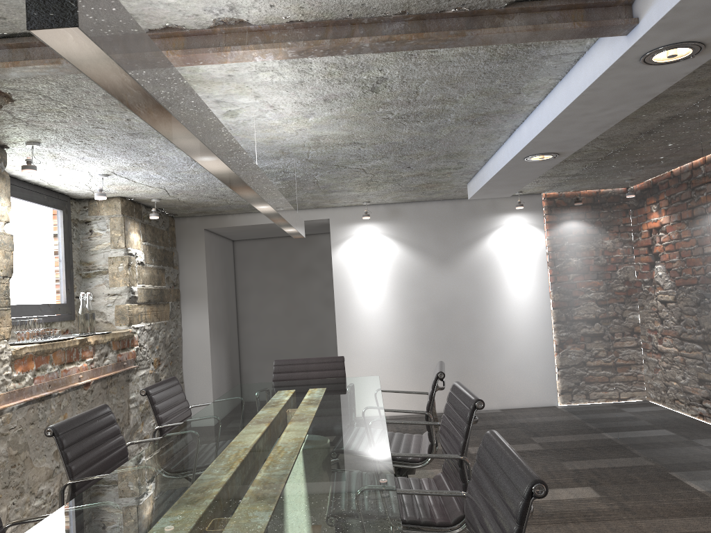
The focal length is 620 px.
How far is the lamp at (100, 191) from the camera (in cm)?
414.0
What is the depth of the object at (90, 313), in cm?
438.5
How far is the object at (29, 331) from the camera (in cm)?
366.6
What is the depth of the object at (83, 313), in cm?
429.2
